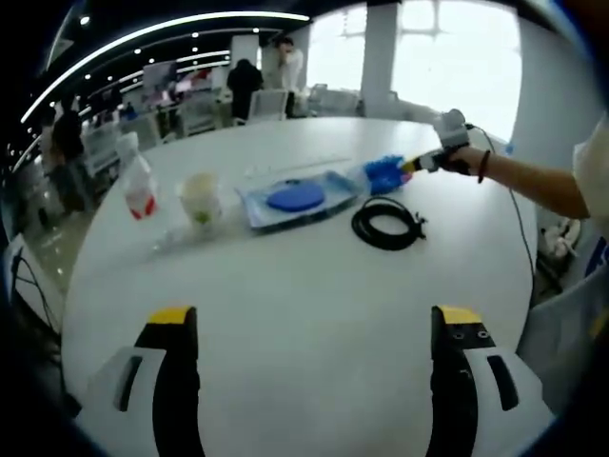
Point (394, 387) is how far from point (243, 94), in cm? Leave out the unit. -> 262.3
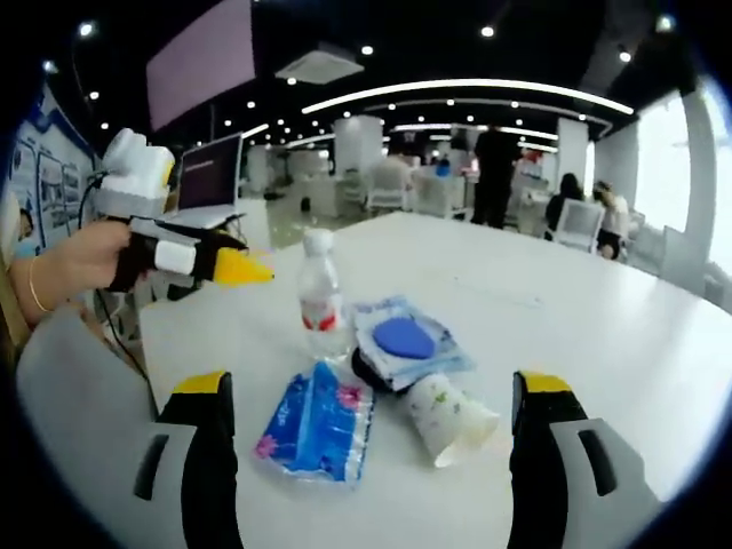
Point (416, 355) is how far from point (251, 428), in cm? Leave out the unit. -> 21.5
